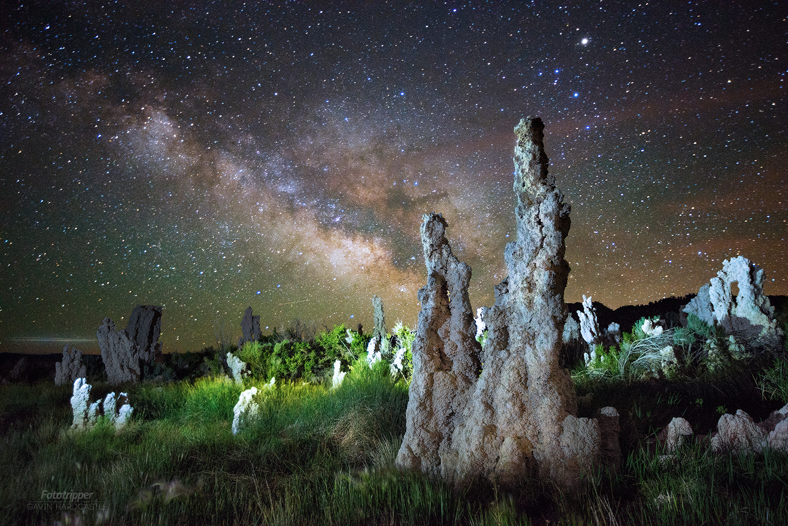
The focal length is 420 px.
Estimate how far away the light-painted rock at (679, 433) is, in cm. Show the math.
Endpoints: (675, 417), (675, 451)
Actual size ~ 36.3 cm
Size in pixels = 451 - 417 = 34 px
Distance = focal length * actual size / size in pixels = 420 * 36.3 / 34 = 448.4 cm
